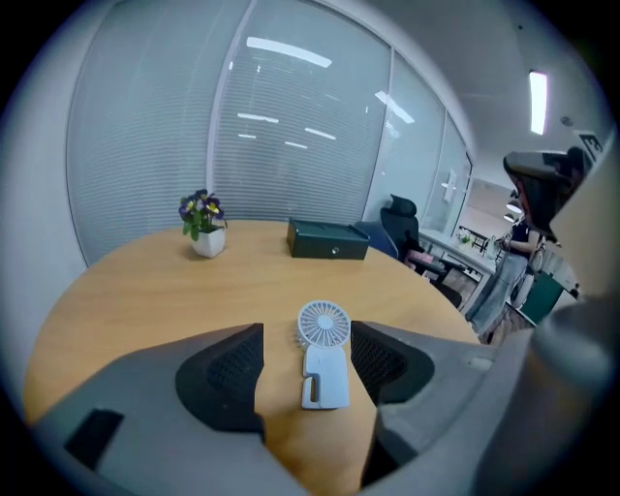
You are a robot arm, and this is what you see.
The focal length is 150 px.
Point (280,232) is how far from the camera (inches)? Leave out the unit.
23.4
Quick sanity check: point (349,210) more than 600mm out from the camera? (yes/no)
yes
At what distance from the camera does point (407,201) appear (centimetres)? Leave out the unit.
114.9
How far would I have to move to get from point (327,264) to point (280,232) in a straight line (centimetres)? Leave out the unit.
27.6
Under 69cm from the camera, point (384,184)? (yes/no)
no
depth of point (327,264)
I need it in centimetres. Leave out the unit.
41.1
